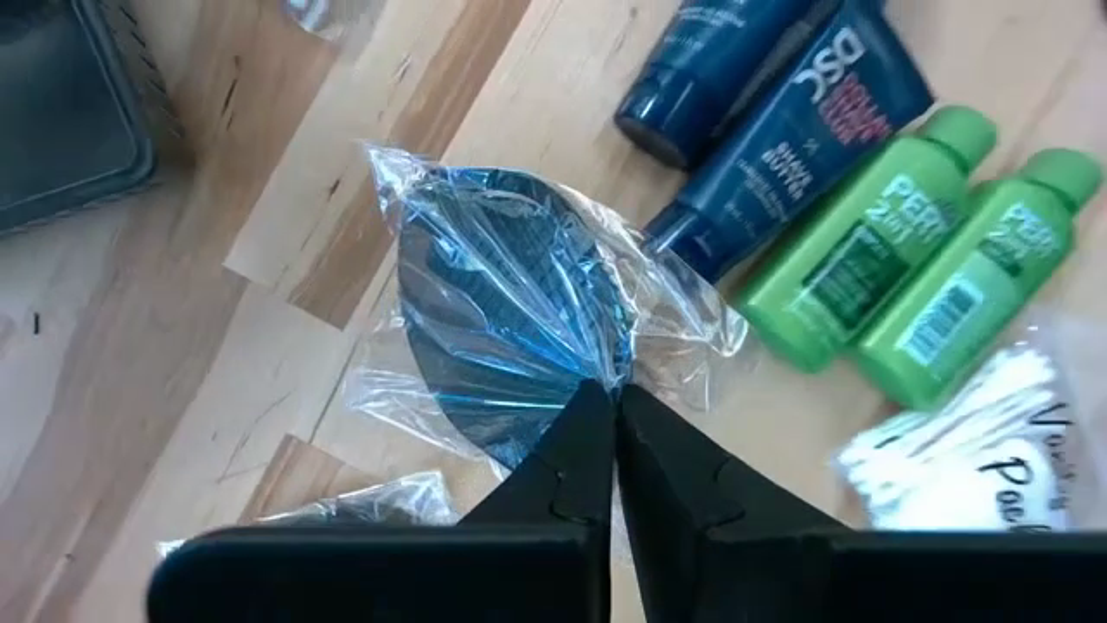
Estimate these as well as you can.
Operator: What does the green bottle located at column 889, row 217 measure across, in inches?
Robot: Approximately 1.5 in
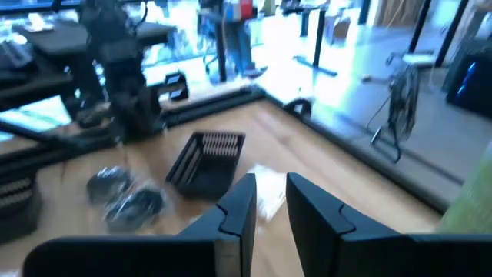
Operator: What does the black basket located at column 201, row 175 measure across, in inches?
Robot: Approximately 4.4 in
